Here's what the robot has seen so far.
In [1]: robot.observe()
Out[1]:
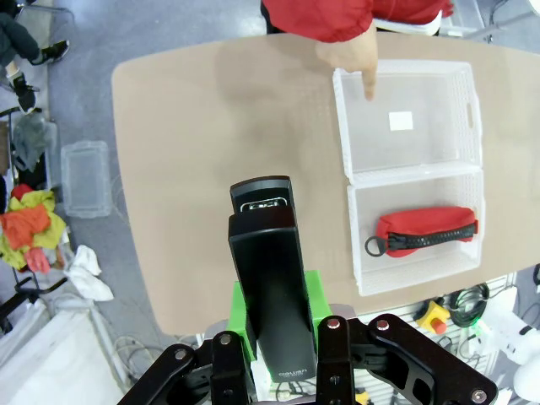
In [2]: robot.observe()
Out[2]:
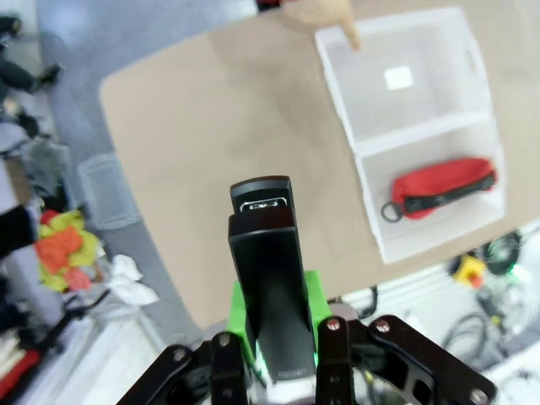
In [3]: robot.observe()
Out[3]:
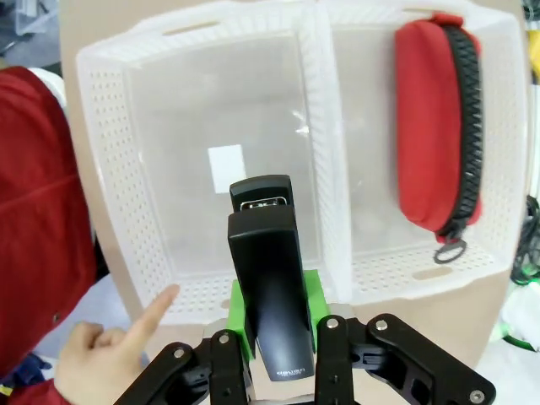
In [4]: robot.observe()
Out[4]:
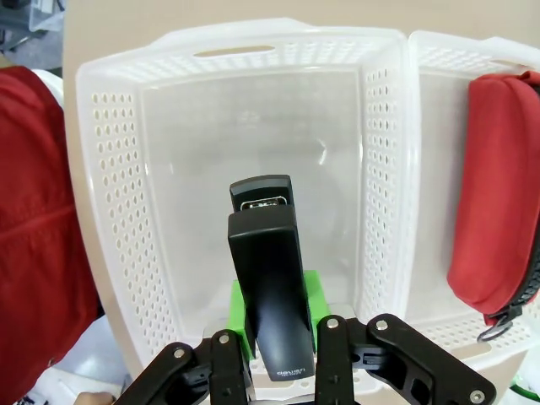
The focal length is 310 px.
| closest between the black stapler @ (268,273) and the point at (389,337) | The point at (389,337) |
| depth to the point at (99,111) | 0.180 meters |
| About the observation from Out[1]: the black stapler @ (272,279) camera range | 0.121 meters |
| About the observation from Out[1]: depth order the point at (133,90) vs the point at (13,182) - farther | The point at (13,182) |
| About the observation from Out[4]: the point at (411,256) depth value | 0.186 meters |
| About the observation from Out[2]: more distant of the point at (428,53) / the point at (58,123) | The point at (58,123) |
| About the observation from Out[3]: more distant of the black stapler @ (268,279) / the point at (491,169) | The point at (491,169) |
